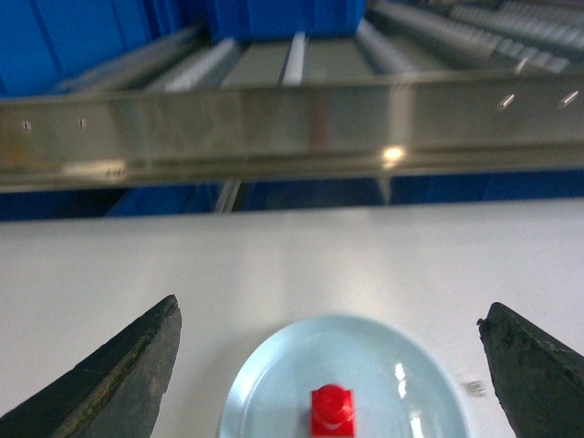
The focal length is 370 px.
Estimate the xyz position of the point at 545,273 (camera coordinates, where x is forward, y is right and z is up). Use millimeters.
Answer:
(405, 274, -53)

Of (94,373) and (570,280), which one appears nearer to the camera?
(94,373)

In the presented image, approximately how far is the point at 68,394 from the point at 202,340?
0.990 feet

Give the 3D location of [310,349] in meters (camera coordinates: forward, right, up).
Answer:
(0.336, 0.010, -0.115)

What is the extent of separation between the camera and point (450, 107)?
1.193 ft

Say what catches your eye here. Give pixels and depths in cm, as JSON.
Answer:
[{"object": "red block", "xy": [332, 410], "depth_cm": 25.2}]

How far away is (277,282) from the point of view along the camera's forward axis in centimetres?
40.6

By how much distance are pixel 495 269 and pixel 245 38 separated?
2.238 ft

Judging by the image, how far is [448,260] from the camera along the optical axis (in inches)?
16.69

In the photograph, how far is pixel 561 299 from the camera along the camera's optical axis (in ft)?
1.239

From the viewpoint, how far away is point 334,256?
434mm

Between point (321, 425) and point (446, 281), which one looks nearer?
point (321, 425)

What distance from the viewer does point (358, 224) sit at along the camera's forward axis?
0.476m

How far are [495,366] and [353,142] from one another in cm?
32.2

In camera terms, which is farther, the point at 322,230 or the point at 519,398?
the point at 322,230

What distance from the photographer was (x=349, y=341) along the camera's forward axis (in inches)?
13.42

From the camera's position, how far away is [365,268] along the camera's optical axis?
0.417 m

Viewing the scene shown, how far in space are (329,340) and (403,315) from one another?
82 mm
